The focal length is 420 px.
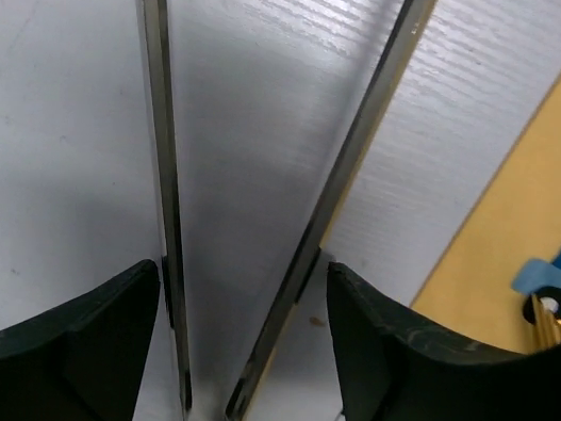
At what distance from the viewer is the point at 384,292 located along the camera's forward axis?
0.512ft

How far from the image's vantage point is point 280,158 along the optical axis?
137 mm

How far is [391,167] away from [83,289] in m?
0.120

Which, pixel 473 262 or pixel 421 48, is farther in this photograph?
pixel 473 262

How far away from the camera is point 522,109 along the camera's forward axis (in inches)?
5.27

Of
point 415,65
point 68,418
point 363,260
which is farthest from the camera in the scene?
point 363,260

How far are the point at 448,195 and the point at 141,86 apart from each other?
106mm

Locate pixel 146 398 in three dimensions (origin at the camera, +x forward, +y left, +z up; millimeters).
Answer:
(173, 57, -80)

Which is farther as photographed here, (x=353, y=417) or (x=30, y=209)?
(x=30, y=209)

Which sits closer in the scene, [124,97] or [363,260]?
[124,97]

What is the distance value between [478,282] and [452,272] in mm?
11

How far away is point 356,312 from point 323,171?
51mm

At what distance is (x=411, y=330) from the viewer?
8.5 centimetres

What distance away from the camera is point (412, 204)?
144 mm

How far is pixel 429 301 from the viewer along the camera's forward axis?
6.20 inches

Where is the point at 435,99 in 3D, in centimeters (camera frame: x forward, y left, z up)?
(13.2, -4.8, 3.4)

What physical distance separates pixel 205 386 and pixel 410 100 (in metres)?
0.134

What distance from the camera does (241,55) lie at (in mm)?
126

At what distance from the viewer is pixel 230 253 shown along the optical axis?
149 millimetres

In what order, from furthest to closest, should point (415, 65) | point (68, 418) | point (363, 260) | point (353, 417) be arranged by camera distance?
point (363, 260), point (415, 65), point (353, 417), point (68, 418)

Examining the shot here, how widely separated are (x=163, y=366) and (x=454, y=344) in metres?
0.127

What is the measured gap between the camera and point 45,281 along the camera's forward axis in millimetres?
152

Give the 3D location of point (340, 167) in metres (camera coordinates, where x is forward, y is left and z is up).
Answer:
(0.139, -0.019, 0.014)
